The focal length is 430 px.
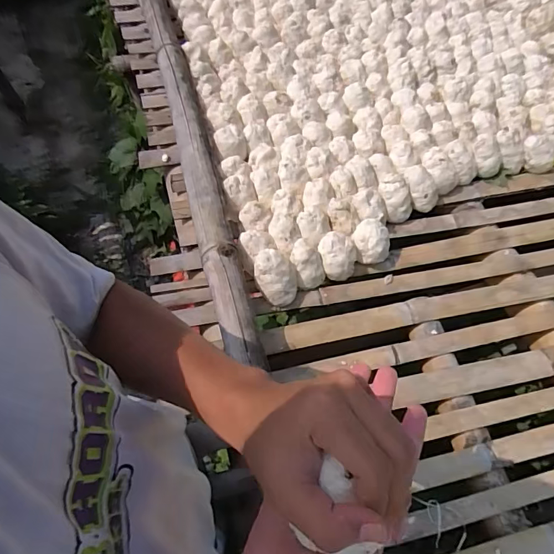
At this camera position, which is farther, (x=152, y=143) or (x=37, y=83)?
(x=37, y=83)

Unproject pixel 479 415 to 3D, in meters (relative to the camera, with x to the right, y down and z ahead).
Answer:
(0.314, 0.215, 0.673)

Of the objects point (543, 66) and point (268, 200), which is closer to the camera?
point (268, 200)

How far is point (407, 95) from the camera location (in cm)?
97.5

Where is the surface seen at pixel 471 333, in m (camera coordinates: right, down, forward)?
(0.335, 0.097, 0.747)

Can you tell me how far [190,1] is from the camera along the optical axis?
3.600ft

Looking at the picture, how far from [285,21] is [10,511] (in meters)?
1.162

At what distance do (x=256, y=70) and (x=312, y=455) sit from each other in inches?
36.73

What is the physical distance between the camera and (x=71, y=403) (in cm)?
24.2

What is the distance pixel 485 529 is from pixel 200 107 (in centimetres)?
87.3

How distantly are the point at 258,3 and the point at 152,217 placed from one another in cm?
81.5

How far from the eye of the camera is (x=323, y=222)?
0.767 metres

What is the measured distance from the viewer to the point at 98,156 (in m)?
1.942

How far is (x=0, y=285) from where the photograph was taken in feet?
0.832

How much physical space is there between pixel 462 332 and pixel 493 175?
0.413 meters

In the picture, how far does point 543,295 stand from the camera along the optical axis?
80.2cm

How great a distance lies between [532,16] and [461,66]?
34.6cm

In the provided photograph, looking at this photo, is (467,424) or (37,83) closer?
(467,424)

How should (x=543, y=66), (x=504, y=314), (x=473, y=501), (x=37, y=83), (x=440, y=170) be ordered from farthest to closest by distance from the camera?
(x=37, y=83)
(x=543, y=66)
(x=440, y=170)
(x=504, y=314)
(x=473, y=501)

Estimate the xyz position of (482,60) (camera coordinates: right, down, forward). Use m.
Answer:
(0.501, -0.528, 1.054)

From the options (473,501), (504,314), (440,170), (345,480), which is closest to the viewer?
(345,480)

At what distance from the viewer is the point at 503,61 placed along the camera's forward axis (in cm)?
106.1

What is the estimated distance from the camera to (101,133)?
1.948 metres
